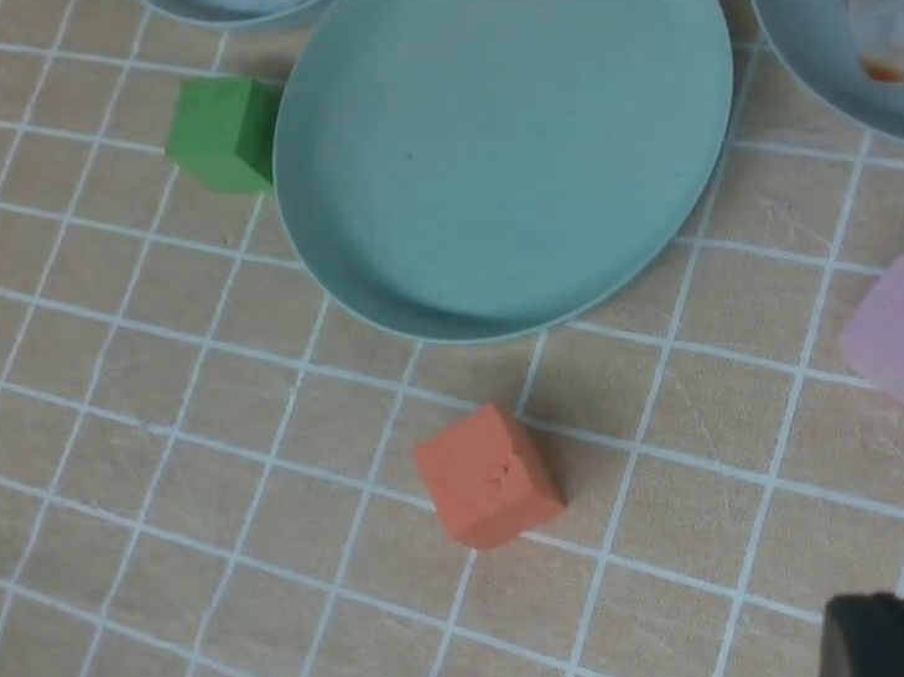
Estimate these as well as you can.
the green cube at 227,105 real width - 4.1 cm
